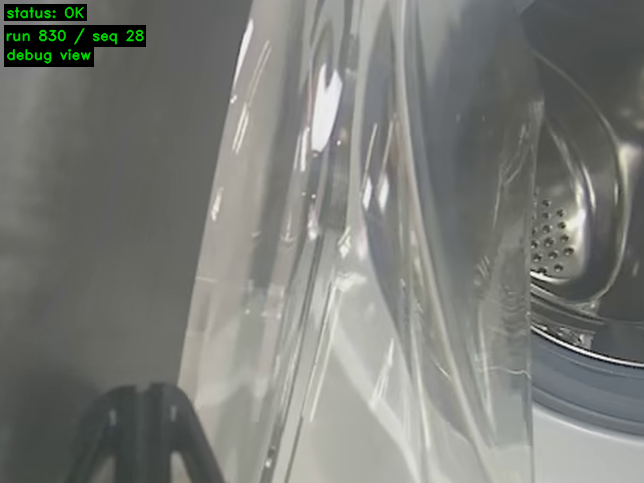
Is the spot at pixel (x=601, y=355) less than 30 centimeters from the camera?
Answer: No.
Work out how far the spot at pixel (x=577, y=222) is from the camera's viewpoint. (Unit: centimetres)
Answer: It's 51.5 centimeters away.
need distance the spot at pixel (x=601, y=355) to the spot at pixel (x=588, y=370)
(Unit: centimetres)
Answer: Somewhere around 1.3 centimeters.
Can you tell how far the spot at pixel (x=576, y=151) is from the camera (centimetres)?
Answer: The spot at pixel (x=576, y=151) sits about 50.2 centimeters away.
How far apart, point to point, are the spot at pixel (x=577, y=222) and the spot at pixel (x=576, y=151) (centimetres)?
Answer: The distance is about 4.6 centimeters.
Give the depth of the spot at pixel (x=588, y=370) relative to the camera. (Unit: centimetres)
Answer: It's roughly 53.3 centimeters from the lens.
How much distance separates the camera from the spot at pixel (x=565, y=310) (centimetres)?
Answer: I'd estimate 53.3 centimeters.
